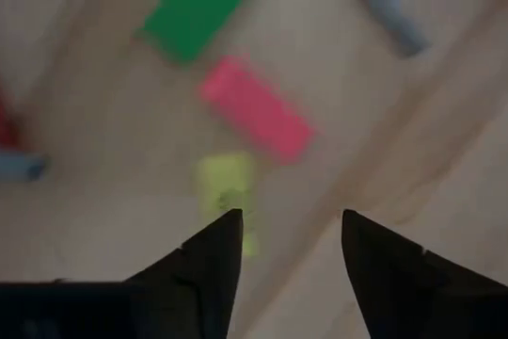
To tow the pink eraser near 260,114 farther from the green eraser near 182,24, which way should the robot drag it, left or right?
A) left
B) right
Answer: B
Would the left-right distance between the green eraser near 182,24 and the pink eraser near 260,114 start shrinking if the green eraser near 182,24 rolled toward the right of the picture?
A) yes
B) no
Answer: A
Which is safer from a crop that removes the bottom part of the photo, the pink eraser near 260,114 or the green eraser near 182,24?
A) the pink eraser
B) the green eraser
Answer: B
